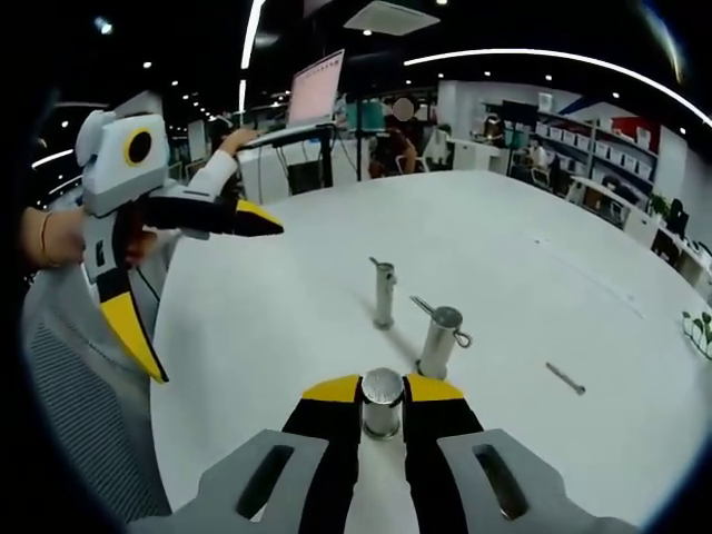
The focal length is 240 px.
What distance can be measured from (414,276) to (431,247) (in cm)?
7.5

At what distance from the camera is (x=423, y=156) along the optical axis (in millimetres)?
2189

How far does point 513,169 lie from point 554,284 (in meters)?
4.191

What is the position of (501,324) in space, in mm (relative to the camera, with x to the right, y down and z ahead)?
(128, 53, 202)

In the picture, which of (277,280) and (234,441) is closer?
(234,441)

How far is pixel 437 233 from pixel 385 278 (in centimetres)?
22.3

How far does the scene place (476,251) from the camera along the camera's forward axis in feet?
1.036

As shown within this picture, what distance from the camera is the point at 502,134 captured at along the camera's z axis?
320.0 centimetres

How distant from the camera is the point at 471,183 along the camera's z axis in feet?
2.200

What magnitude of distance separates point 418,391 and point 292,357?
12.2 cm

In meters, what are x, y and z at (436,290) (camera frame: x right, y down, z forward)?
(0.071, 0.022, 0.247)

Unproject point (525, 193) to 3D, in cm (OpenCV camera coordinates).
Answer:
(52.9, -26.7, 65.0)

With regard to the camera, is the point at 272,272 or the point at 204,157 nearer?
the point at 272,272

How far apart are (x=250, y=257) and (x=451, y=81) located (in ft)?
21.747

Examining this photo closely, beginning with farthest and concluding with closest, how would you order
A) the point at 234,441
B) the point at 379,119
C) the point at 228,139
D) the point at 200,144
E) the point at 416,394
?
1. the point at 200,144
2. the point at 379,119
3. the point at 228,139
4. the point at 234,441
5. the point at 416,394

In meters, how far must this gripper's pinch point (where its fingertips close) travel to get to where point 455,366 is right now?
0.079

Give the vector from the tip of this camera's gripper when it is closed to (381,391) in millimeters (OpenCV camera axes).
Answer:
(0, -5, -25)

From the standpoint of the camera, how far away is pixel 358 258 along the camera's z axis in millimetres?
301

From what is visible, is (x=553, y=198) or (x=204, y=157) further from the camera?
(x=204, y=157)

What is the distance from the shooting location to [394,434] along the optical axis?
12.6 centimetres

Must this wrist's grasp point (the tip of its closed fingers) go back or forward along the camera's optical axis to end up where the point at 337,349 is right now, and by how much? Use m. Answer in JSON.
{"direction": "forward", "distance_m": 0.061}

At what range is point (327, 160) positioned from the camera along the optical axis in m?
0.790

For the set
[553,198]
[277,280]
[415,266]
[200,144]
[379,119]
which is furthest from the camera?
[200,144]

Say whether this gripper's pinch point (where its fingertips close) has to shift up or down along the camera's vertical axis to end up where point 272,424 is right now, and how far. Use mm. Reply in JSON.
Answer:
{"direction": "down", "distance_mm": 46}

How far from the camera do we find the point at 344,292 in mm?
247

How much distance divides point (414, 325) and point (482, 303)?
0.271ft

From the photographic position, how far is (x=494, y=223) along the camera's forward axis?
40.7 cm
